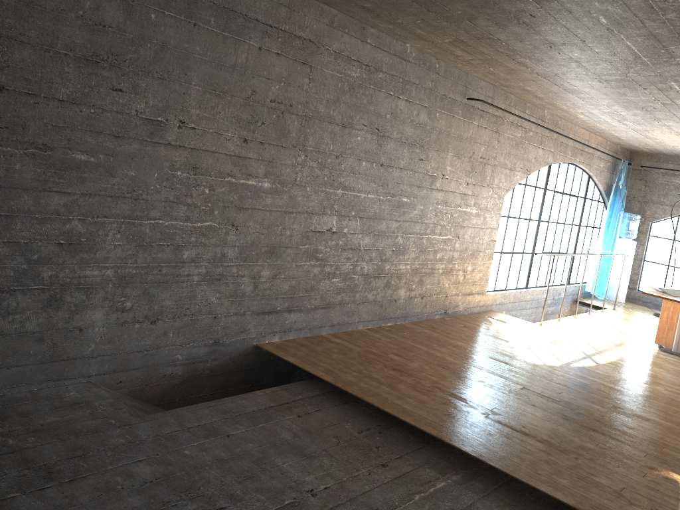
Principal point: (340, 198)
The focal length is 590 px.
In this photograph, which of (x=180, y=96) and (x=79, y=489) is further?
(x=180, y=96)

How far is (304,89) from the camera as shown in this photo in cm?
423

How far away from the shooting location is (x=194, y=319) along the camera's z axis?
3842 mm

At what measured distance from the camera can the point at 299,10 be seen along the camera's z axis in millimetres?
4069

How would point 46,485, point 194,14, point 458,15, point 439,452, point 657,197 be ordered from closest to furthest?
point 46,485
point 439,452
point 194,14
point 458,15
point 657,197

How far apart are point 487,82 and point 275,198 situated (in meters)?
3.02

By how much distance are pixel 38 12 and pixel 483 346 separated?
4.34 m

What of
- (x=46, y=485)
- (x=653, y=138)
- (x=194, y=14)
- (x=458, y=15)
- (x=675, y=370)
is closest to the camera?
(x=46, y=485)

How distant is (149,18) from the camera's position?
3.28m

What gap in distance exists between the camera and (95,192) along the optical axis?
3213 millimetres

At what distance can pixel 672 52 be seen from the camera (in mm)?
3923

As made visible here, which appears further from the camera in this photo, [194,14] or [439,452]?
[194,14]

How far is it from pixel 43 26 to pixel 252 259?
6.48ft

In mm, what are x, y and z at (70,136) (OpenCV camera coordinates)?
(-1410, -322, 3061)

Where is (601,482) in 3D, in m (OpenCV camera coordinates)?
(1.36, 1.48, 3.04)

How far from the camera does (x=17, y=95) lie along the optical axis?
285 cm

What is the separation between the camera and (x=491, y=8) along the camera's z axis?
3.67 meters

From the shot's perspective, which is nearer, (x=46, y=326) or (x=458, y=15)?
(x=46, y=326)

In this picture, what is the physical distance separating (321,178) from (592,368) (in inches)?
119

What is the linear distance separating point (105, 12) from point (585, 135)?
7.11 metres

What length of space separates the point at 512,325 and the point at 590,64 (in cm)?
308

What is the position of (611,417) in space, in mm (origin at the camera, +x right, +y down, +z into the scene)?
(1877, 1517, 4055)

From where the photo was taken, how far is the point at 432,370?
4399 millimetres
